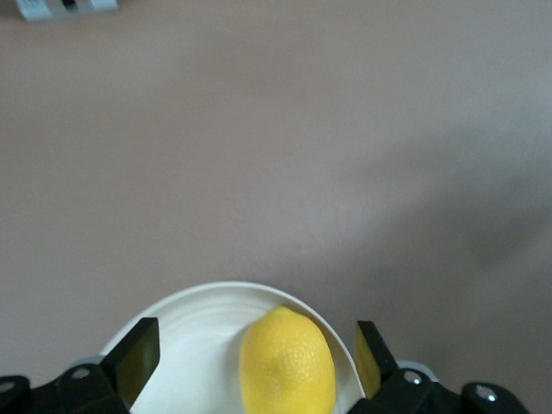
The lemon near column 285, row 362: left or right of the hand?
Right
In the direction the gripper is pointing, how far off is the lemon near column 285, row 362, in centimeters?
3.8 cm
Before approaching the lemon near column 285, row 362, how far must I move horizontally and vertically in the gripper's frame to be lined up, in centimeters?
1.5 cm to the right, 3.5 cm down
